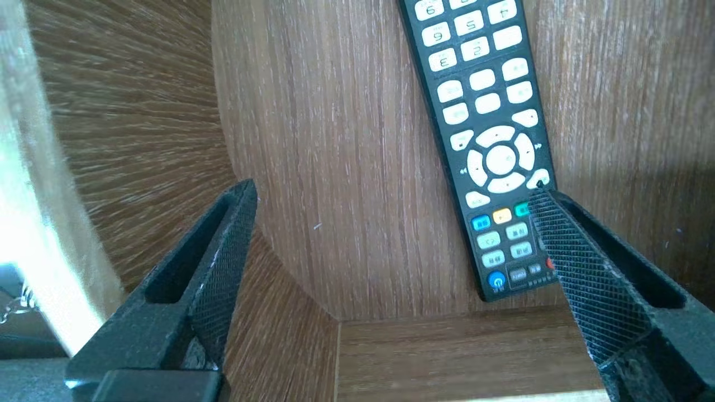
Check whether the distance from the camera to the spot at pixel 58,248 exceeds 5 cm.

yep

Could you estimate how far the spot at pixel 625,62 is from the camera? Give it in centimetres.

17.3 cm

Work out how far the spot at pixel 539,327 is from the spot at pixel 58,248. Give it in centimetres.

20.2 cm

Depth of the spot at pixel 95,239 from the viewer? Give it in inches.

3.4 in

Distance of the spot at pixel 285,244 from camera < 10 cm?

nope

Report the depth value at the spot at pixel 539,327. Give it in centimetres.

18.7 cm

